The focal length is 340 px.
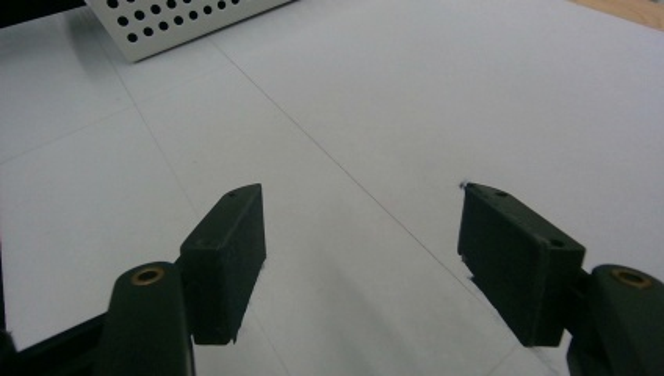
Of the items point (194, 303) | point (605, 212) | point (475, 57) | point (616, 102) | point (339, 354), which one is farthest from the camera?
point (475, 57)

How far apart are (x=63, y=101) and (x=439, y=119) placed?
31.8 cm

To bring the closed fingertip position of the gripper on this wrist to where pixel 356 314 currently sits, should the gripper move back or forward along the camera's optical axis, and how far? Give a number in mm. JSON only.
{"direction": "forward", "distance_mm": 56}

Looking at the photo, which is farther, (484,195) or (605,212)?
(605,212)

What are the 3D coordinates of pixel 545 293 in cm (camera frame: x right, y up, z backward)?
(4.5, -2.2, -7.0)

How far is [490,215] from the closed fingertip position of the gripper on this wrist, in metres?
0.04

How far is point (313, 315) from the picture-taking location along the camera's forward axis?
0.17 metres

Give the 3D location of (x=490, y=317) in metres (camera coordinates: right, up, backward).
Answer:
(0.077, -0.062, -0.162)

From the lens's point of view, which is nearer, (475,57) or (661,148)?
(661,148)

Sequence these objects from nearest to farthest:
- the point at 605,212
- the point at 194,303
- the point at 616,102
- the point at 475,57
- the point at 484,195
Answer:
the point at 194,303 → the point at 484,195 → the point at 605,212 → the point at 616,102 → the point at 475,57

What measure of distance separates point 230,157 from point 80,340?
188 mm

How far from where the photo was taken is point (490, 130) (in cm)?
23.5

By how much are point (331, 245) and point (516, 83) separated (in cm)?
19.7

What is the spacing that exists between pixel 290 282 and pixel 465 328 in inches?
3.53

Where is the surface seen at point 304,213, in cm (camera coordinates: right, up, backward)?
(-1.6, -1.5, -20.7)

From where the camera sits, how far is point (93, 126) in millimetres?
273

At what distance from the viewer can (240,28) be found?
1.142 ft

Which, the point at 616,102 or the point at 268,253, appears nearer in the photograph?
the point at 268,253

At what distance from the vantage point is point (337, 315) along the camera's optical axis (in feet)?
0.56

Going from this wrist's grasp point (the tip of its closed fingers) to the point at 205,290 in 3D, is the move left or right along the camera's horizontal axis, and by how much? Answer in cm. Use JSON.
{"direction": "left", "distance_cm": 3.5}

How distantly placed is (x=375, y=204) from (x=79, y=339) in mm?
164

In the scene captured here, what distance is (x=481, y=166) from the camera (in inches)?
8.55

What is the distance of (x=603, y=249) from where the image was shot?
0.18 metres

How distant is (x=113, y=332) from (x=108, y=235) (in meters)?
0.19

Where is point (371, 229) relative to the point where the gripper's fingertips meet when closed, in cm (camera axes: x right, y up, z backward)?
(1.5, -1.6, -8.5)

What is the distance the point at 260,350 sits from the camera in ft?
0.53

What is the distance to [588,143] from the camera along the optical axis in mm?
221
